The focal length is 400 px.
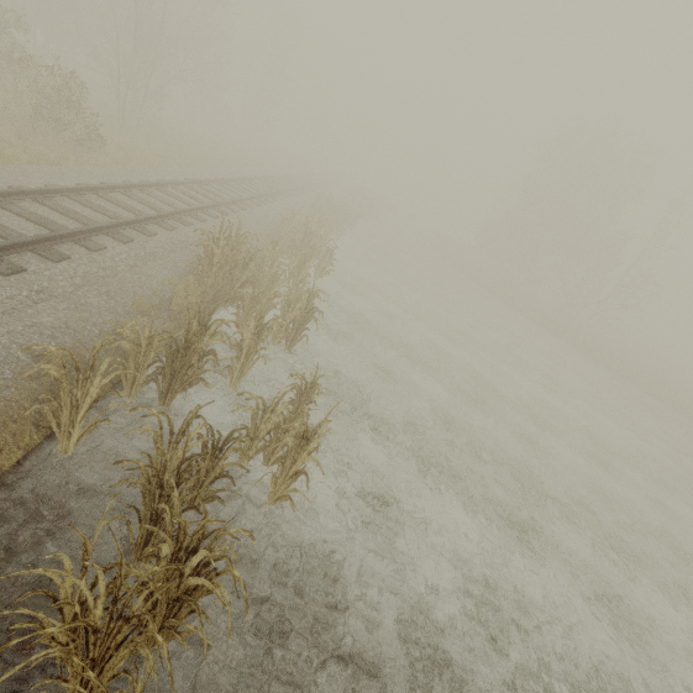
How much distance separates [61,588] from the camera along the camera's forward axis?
3.04 meters

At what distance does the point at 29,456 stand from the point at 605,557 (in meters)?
11.0

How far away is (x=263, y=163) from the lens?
1247 inches

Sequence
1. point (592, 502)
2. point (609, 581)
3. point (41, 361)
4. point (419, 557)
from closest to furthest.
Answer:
point (41, 361) < point (419, 557) < point (609, 581) < point (592, 502)

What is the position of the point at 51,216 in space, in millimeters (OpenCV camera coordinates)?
(-6068, -2662, 8577)

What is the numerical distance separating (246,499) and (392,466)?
10.7ft

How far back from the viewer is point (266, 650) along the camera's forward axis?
4.20 m

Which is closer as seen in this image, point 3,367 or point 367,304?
point 3,367

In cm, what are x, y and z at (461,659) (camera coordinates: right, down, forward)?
(155, 419, 506)

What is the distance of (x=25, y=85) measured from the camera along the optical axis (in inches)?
515

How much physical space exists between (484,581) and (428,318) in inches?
548

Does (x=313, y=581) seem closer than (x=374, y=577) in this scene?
Yes

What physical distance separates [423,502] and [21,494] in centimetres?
602

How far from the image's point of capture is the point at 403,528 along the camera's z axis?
663 centimetres

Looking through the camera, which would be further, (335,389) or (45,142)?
(45,142)

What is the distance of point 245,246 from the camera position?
31.1ft

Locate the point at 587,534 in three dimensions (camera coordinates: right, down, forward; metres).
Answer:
(5.83, 4.53, 9.10)

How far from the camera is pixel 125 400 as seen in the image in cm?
631

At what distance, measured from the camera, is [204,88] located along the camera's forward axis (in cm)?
3351

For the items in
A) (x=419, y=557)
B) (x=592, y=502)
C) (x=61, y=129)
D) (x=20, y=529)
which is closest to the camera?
(x=20, y=529)

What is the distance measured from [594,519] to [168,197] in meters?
15.8

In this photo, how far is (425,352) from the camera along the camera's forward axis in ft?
48.6

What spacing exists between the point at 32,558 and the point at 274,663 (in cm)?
268
